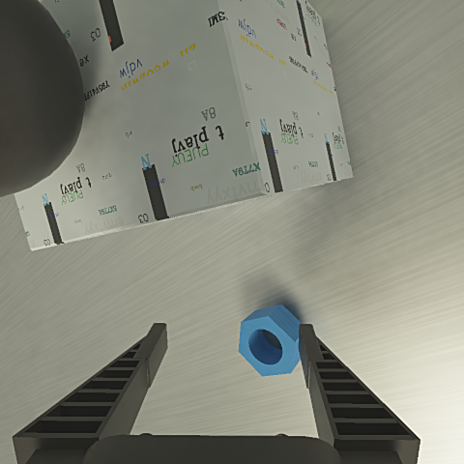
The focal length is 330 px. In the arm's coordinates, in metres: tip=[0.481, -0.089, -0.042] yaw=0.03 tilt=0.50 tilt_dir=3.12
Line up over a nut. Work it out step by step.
Nut: at (262, 348)
Going straight down, the gripper lands at: (270, 303)
Error right in the picture ~ -0.002 m
Error up in the picture ~ -0.025 m
Picture right, in the arm's axes = (cos(yaw), sin(yaw)) = (cos(0.03), sin(0.03)) = (1.000, 0.030)
Picture up, in the arm's axes = (-sin(yaw), cos(yaw)) = (-0.030, 1.000)
Move = error right * picture right + error up * picture up = -0.002 * (1.000, 0.030) + (-0.025) * (-0.030, 1.000) = (-0.001, -0.025) m
Target = tip + move = (0.481, -0.089) + (-0.001, -0.025) = (0.480, -0.114) m
Distance to move = sqrt((-0.001)**2 + (-0.025)**2) = 0.025 m
Lined up already (within 0.02 m)? 0.025 >= 0.02, so no
